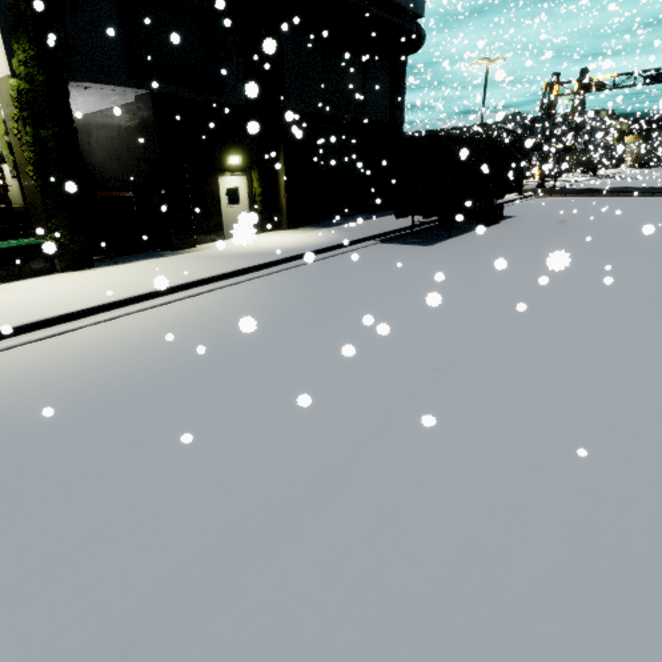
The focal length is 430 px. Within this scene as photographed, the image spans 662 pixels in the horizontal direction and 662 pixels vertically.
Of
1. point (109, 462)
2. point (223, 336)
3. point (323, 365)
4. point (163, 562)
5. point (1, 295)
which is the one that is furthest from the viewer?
point (1, 295)

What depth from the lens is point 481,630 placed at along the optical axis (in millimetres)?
2582

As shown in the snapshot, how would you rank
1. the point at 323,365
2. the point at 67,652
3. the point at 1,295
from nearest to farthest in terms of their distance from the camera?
the point at 67,652 < the point at 323,365 < the point at 1,295

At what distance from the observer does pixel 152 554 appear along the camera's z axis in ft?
9.91

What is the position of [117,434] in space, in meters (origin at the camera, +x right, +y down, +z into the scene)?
(-2.37, 1.16, 4.50)

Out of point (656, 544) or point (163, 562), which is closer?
point (163, 562)

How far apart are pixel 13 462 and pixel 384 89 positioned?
26.0m

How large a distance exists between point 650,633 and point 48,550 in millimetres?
4061

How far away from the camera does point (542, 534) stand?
329cm

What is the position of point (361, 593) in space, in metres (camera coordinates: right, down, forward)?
(0.19, 1.74, 2.78)

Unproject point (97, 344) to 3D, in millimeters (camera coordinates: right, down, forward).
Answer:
(-4090, 236, 7116)

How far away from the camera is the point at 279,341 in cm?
715

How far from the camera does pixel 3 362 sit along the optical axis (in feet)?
21.0

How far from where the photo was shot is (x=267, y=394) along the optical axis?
5.35 meters

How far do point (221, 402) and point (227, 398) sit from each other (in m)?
0.11

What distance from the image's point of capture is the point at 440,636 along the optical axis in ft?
8.34

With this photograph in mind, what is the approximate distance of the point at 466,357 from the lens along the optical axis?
6436mm

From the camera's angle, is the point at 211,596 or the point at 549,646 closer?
the point at 549,646

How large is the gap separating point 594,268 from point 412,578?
11.3 metres

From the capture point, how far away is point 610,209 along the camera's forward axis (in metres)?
25.4

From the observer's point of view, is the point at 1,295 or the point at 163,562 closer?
the point at 163,562

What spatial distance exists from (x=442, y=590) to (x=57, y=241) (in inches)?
503

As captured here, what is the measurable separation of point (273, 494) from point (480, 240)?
15.1 metres
